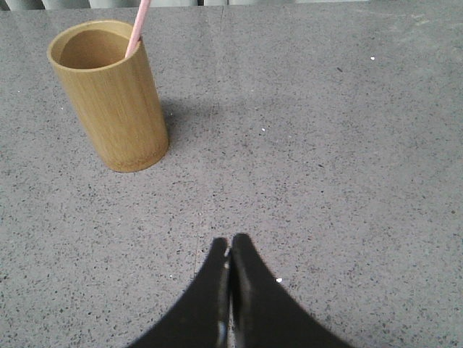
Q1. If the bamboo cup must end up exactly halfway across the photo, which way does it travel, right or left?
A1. right

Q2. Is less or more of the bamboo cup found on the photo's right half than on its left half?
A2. less

